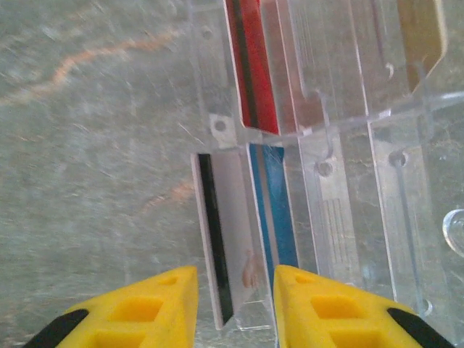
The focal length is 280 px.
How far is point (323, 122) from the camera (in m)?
0.185
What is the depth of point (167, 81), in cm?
18.7
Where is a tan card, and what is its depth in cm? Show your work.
Position in the image: (420, 37)
Opposite edges: (404, 46), (445, 40)
Span in pixels = √((445 - 404)² + (46 - 40)²) = 41 px
True span ≈ 2.7 cm
Distance from the camera = focal length · true span / span in pixels = 280 · 2.7 / 41 = 18.4 cm
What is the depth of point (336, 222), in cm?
18.5
